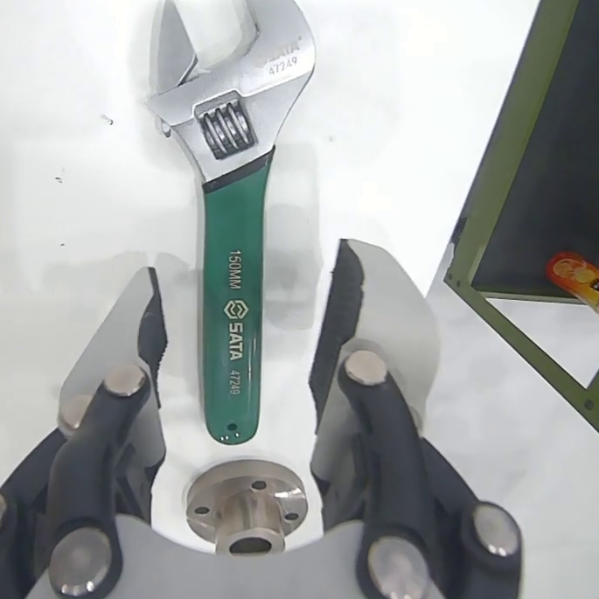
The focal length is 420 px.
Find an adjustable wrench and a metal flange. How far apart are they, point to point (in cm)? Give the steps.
Adjustable wrench: pixel (229, 120), depth ≈ 10.5 cm
Metal flange: pixel (244, 505), depth ≈ 17.4 cm
Gap in the image plane ≈ 13.5 cm
Depth gap = 17.4 − 10.5 = 6.9 cm
Total distance = √(gap in the image plane² + depth gap²) = √(13.5² + 6.9²) = 15.2 cm
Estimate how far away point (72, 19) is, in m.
0.10
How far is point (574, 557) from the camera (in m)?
1.53
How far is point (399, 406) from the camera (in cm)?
7.9
